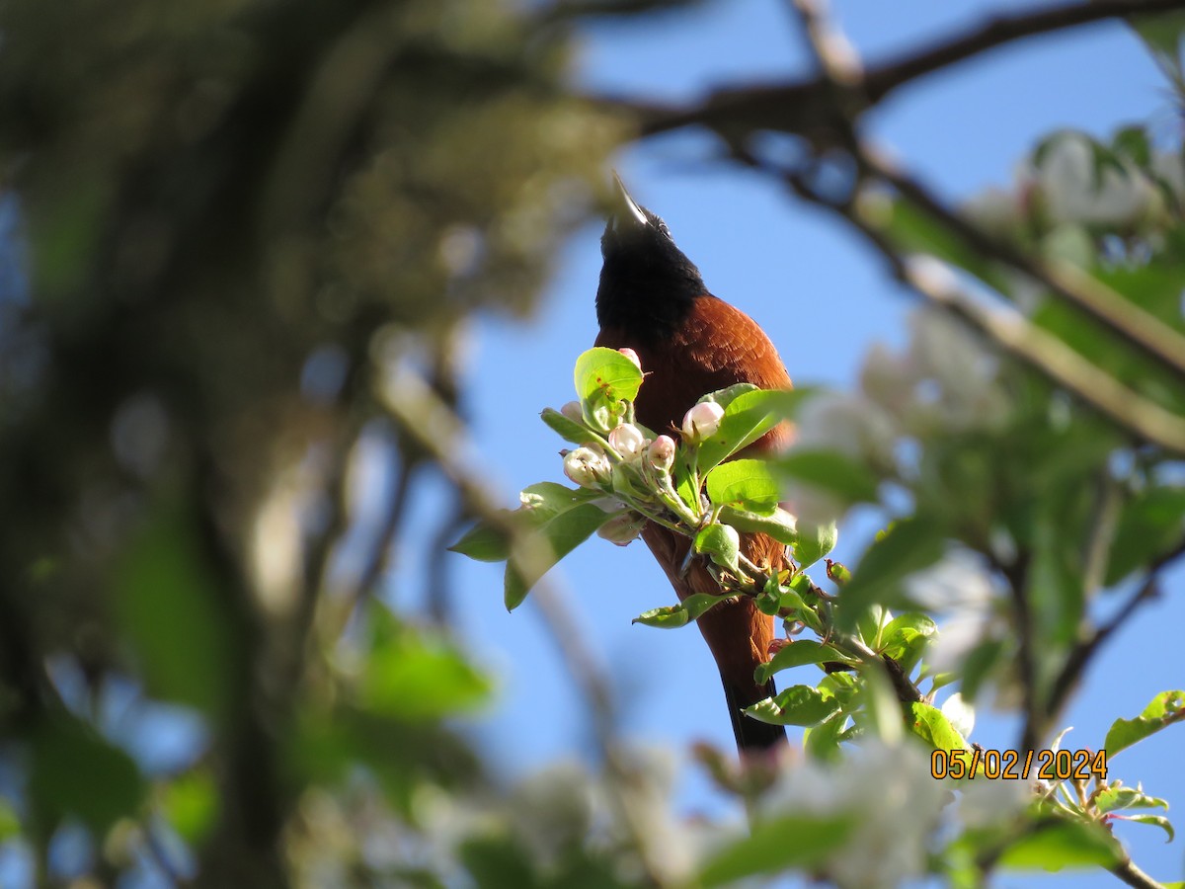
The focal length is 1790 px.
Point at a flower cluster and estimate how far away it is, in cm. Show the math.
Pixel: (633, 462)
Edge pixels: (597, 533), (699, 403)
Size in pixels = √((699 − 597)² + (533 − 403)²) = 165 px
True size ≈ 4.2 cm
Distance = focal length × true size ÷ size in pixels = 1790 × 4.2 ÷ 165 = 45.6 cm
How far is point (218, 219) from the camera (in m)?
0.270
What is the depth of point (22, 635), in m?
0.268
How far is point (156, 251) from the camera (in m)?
0.269
